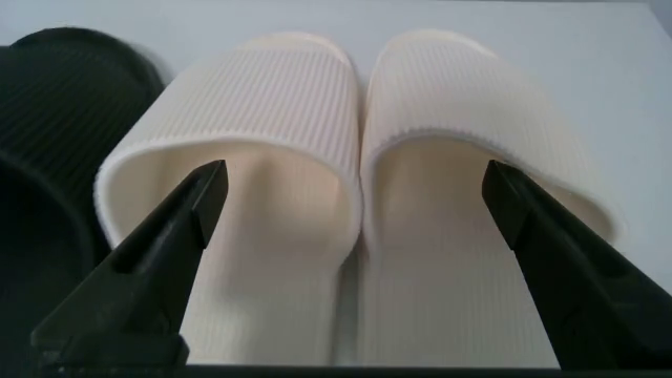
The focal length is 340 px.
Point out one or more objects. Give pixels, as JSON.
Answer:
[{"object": "white slippers", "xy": [420, 137]}]

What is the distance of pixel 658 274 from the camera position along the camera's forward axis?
17.5 centimetres
